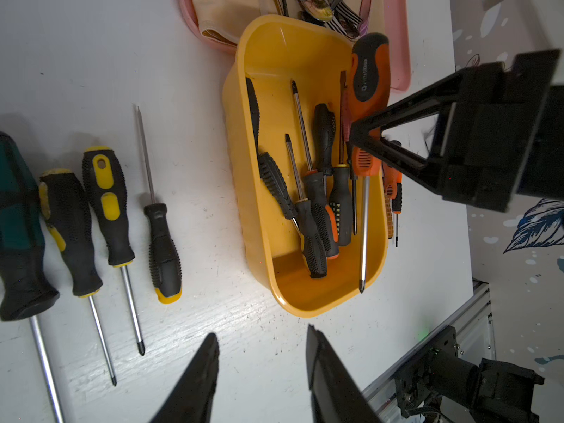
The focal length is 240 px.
> If the black-and-orange screwdriver at (369, 72) were removed, would the number of items to the left of the gripper, from the camera's view, go down?
(a) no
(b) yes
(a)
> Is the x-value of the black-and-yellow screwdriver at (101, 168) larger than that of the black-and-orange screwdriver at (369, 72) in the image?
(a) no
(b) yes
(a)
> If you rotated this photo by 180 degrees, would the black-and-yellow screwdriver at (101, 168) be the lower of the two, compared with the black-and-orange screwdriver at (369, 72)?
(a) no
(b) yes
(a)
